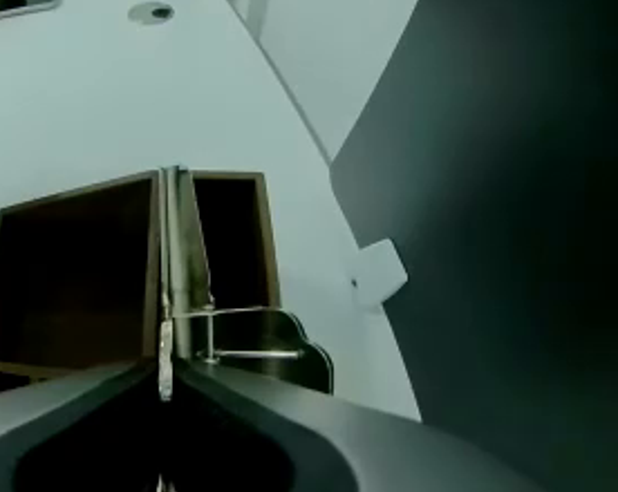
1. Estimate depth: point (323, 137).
49.4 centimetres
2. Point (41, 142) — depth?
24.5 centimetres
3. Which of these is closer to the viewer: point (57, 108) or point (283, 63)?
point (57, 108)
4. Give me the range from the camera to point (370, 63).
37.0 centimetres
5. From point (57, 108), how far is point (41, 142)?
4.9 centimetres
